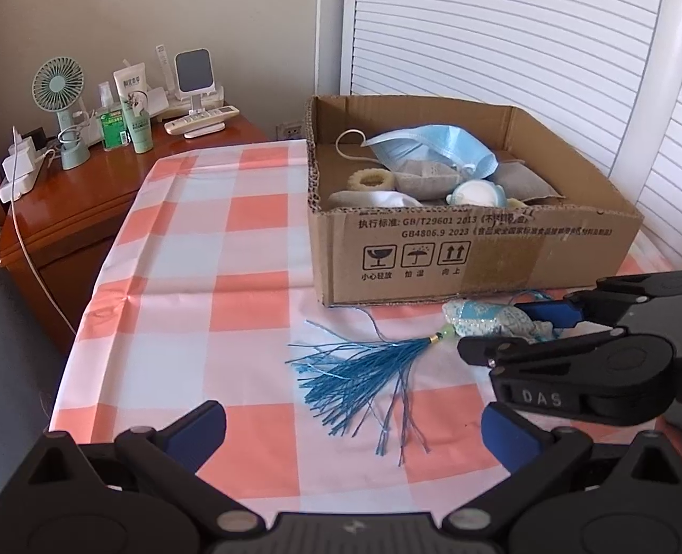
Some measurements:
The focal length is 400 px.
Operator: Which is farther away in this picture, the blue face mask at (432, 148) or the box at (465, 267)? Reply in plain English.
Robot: The blue face mask is deeper.
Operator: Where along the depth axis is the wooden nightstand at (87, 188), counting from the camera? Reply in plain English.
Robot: Close to 52cm.
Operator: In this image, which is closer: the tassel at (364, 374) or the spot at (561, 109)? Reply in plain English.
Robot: It looks like the tassel at (364, 374) is nearer.
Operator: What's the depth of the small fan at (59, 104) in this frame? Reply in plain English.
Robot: Somewhere near 52cm.
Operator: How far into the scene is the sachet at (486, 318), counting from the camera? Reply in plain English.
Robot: Looks like 23cm.
